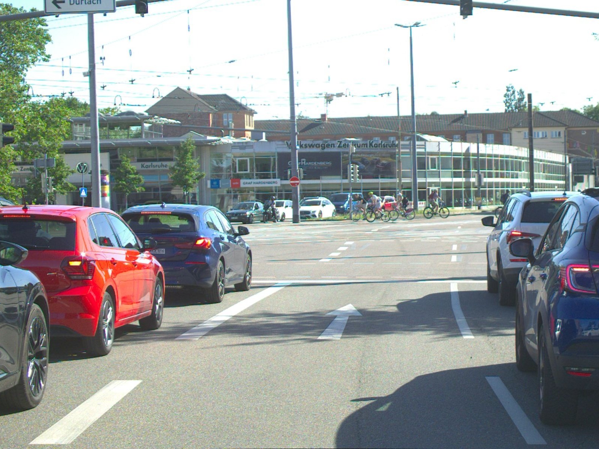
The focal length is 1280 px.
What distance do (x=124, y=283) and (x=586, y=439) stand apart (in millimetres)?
5475

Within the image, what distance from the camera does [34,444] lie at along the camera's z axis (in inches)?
314

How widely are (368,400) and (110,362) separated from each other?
3.14 metres

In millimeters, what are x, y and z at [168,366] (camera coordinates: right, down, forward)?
(-1182, 1271, 11603)

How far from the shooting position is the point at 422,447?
313 inches

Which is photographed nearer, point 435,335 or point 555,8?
point 435,335

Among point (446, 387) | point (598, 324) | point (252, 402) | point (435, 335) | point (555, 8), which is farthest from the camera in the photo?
point (555, 8)

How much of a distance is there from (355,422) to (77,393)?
2403mm

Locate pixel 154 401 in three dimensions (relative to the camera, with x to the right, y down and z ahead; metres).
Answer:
(-1.09, 1.32, 9.66)

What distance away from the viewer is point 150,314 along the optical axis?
13.8m

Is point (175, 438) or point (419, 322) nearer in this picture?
point (175, 438)

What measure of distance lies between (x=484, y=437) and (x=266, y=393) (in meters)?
2.40

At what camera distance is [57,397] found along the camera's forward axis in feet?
32.1

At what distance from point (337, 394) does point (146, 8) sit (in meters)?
18.1

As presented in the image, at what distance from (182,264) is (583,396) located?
35.7 ft

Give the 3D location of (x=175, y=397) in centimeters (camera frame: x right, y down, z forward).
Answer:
(-95, 132, 984)

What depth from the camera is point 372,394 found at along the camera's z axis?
9902mm

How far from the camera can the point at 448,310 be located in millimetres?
17512

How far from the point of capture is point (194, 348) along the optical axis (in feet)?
42.6

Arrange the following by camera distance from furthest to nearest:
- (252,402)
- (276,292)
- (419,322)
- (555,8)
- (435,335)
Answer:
(555,8) > (276,292) > (419,322) > (435,335) > (252,402)

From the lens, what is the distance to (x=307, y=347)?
43.0 ft

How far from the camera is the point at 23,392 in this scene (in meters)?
8.96

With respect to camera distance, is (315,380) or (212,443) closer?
(212,443)
